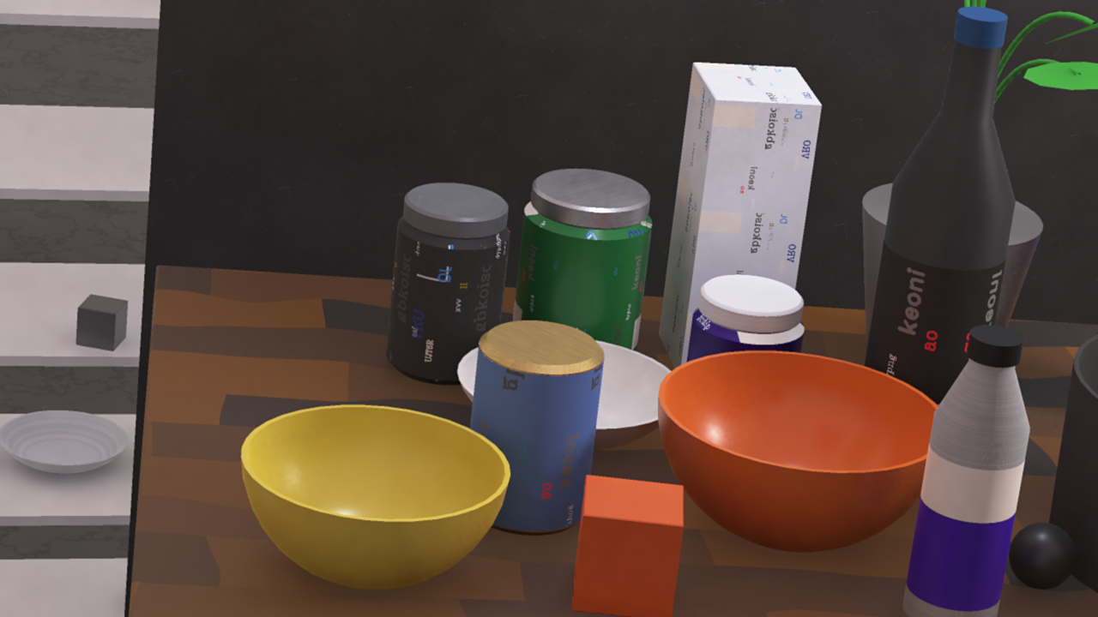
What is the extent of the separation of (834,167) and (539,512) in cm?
65.6

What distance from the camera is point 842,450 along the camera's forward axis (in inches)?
76.23

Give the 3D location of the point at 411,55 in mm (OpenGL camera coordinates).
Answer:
(-103, 190, -2340)

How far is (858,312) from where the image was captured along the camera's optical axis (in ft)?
7.31

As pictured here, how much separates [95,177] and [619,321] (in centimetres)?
114.4

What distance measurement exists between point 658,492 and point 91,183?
140.9 centimetres

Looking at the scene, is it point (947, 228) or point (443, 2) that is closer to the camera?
point (947, 228)

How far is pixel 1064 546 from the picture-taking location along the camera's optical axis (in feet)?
5.99

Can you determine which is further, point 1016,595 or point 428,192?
point 428,192

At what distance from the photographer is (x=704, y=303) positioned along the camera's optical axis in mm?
1971

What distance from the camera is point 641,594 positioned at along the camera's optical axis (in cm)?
175.2

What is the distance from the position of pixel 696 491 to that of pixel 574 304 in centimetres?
24.8

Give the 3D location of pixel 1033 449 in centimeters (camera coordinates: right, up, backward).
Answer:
(31.5, -9.2, -203.4)

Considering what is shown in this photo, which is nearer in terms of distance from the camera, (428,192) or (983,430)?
(983,430)

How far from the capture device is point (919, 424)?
1.90 meters

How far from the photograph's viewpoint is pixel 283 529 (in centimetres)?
171.8

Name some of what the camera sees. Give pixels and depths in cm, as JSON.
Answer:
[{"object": "jar", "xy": [446, 278], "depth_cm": 199.7}, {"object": "block", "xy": [628, 548], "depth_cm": 174.2}]

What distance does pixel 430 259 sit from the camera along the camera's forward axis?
2.00 meters
